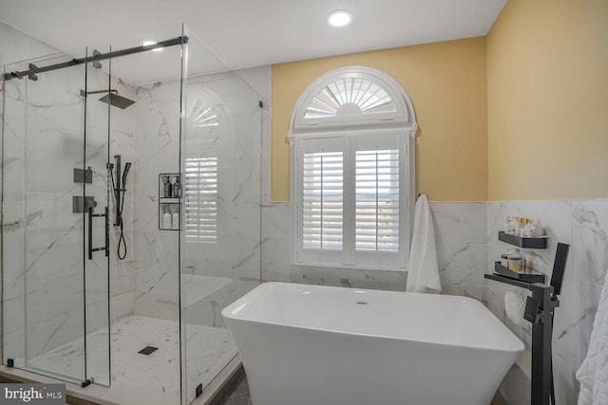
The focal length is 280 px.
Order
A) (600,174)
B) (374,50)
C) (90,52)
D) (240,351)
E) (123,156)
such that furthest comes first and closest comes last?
(123,156), (374,50), (90,52), (240,351), (600,174)

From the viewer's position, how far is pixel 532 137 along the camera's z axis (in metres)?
1.48

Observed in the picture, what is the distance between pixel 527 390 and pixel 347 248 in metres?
1.34

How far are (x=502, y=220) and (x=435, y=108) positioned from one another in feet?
3.14

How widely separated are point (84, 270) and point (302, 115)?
78.9 inches

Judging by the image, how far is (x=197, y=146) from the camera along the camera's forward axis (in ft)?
5.49

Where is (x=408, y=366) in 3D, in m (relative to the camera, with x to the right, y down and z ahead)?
(0.49, 0.77, 1.30)

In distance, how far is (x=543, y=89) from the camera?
53.9 inches

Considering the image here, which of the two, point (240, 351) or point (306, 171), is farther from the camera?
point (306, 171)

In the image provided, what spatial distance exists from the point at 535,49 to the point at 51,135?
10.0 ft

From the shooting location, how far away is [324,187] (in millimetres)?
2320

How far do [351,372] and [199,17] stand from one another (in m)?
2.35

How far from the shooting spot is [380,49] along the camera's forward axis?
88.7 inches

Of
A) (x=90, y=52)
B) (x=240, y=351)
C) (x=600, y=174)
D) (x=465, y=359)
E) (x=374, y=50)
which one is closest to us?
(x=600, y=174)

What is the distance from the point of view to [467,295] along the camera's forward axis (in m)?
2.08

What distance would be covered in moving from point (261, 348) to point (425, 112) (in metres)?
2.03

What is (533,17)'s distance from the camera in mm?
1437

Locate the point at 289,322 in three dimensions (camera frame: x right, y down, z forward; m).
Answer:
(-0.11, 0.91, 2.09)

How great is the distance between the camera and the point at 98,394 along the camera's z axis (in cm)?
170

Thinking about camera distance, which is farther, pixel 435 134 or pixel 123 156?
pixel 123 156

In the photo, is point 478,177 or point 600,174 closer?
point 600,174

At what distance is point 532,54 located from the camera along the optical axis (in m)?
1.46

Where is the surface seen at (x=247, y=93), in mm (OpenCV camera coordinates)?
(-467, -902, 2277)
